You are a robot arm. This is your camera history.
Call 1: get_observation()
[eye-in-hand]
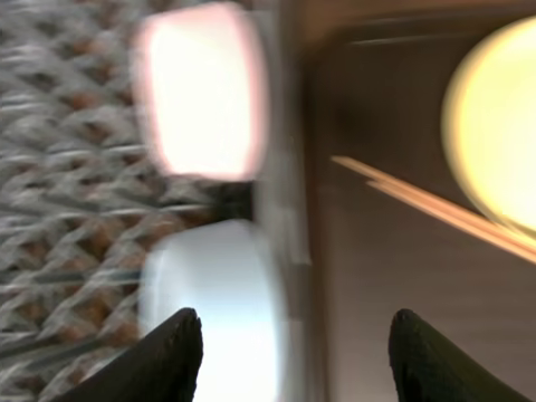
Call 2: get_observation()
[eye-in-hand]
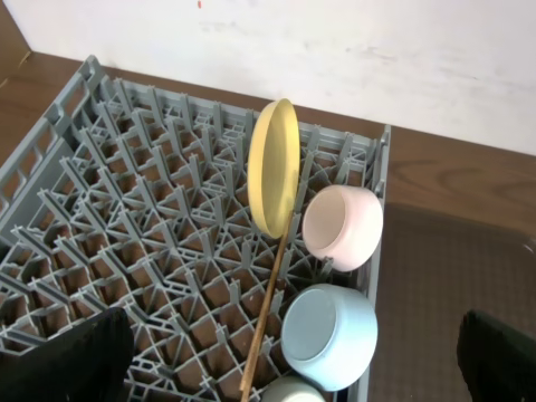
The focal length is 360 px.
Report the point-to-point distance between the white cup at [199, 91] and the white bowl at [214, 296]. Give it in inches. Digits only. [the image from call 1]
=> 4.2
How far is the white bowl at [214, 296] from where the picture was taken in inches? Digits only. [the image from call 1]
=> 7.2
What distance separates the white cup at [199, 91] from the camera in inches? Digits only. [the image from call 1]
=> 7.7
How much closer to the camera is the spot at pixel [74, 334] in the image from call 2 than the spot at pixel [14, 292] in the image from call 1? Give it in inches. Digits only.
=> 9.5
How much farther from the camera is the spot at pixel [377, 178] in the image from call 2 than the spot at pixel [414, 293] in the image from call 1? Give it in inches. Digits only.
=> 9.5
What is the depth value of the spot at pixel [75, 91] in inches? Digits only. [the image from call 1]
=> 13.1
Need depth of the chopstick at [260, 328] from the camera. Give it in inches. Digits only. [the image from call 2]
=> 18.0
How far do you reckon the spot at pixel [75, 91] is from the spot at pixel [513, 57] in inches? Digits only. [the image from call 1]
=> 14.8
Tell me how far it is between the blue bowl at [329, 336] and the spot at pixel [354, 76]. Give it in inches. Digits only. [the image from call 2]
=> 17.4
